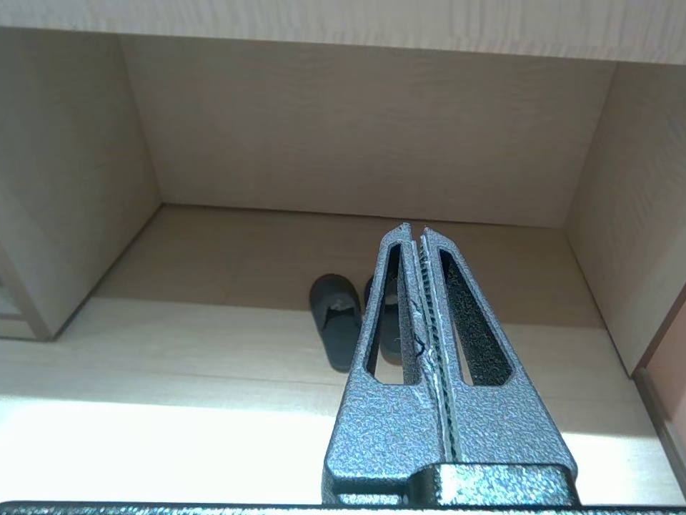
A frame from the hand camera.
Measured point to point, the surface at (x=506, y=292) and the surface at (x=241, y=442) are 665 millimeters apart.
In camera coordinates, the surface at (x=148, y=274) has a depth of 1147 millimeters.
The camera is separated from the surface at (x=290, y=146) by 1226 millimeters.
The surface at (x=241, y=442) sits 810 millimeters from the camera.
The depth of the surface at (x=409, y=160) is 1207 millimeters.
